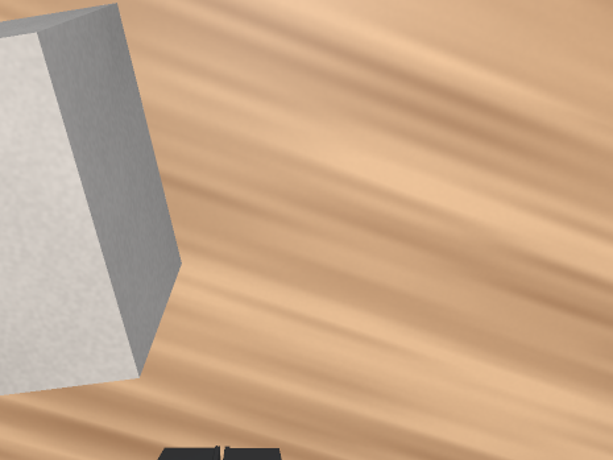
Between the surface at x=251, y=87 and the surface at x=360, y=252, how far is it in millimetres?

~31mm

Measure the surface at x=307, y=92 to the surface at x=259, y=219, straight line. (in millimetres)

~21mm

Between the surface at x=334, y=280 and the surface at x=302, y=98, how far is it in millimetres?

~30mm

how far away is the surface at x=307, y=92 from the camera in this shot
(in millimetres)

~93mm

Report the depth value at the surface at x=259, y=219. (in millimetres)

~101mm

